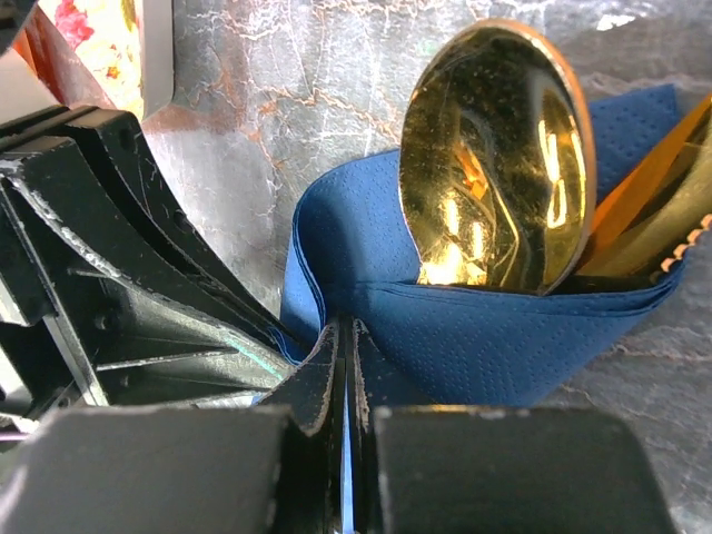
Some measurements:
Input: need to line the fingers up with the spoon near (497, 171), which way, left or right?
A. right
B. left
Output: A
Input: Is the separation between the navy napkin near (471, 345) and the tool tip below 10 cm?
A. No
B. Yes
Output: B
